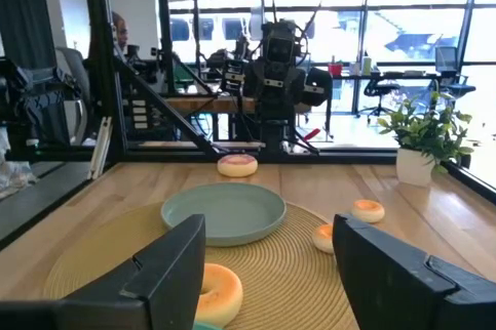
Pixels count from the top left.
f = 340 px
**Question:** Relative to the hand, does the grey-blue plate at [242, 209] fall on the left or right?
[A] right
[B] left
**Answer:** B

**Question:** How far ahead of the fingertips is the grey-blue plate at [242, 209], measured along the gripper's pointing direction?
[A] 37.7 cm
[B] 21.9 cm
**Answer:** A

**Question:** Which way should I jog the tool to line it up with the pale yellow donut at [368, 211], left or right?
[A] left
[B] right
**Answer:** B

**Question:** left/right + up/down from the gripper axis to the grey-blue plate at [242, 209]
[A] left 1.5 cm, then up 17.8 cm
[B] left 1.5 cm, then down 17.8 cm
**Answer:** B

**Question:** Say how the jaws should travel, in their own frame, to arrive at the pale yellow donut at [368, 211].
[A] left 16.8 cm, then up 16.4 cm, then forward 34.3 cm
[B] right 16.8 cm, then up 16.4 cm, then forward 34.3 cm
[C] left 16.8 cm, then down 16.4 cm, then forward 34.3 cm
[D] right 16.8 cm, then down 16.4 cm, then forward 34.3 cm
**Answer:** D

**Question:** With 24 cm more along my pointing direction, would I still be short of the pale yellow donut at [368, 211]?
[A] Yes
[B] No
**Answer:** A

